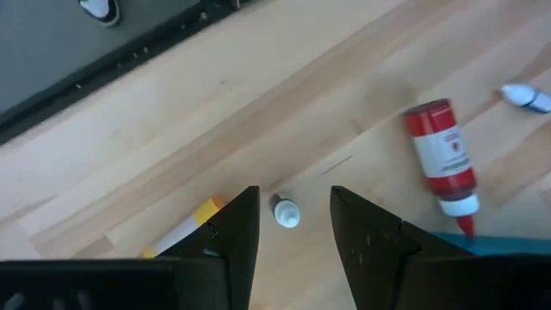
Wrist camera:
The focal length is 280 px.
Query: Does the spot at pixel x=529, y=199 sit beyond the 0.4 m mark from the camera?
Result: nope
Query: depth of the spot at pixel x=451, y=217
I need it in metres.
Result: approx. 0.256 m
Query: the camera and the spot at pixel x=91, y=225 more than 0.4 m apart?
Result: nope
Query: Which one's further back, the spot at pixel x=234, y=249 or the spot at pixel x=40, y=102?
Result: the spot at pixel x=40, y=102
